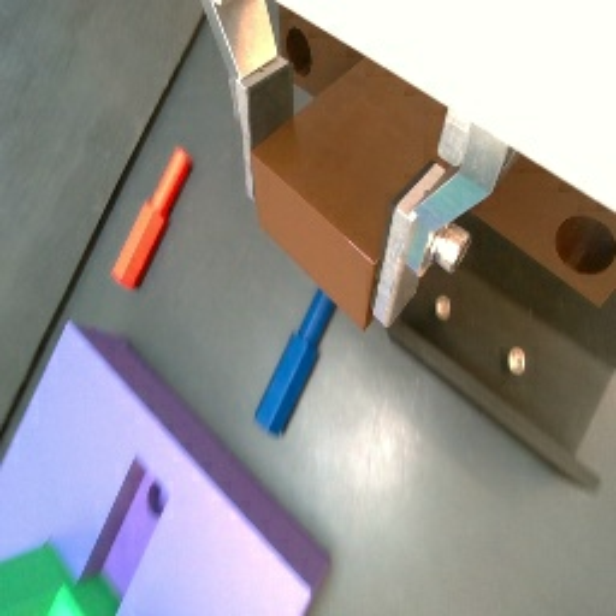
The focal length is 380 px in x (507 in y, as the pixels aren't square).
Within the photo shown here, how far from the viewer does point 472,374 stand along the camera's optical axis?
0.805 feet

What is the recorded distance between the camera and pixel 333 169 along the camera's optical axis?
0.146 meters

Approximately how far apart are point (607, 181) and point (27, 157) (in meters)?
0.396

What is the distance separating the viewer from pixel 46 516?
26.7 centimetres

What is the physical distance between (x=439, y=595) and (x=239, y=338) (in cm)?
19.4

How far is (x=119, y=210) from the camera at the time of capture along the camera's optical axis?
1.183ft

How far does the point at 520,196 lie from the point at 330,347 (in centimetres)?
15.4

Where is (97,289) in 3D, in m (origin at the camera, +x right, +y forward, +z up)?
(-0.192, 0.354, 0.015)

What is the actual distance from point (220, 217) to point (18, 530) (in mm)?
233

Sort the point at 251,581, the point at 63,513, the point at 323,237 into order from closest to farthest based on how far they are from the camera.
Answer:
the point at 323,237 → the point at 251,581 → the point at 63,513

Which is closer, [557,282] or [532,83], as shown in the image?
[532,83]

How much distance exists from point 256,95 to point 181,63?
0.269 meters

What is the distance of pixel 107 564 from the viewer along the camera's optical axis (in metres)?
0.270

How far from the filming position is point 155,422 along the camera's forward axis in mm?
252

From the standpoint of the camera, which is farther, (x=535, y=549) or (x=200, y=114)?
(x=200, y=114)

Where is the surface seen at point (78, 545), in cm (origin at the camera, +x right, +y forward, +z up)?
(-15.3, 25.6, -12.1)

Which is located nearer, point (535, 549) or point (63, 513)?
point (535, 549)

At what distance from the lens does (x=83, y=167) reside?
0.341 meters

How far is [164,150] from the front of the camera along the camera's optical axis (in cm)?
35.5

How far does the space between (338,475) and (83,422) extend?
18.6 centimetres

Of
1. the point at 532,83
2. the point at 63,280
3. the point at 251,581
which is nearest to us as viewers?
the point at 532,83

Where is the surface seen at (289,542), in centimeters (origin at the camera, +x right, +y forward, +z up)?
(-0.7, 23.8, -11.0)

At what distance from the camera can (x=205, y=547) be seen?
0.230 meters
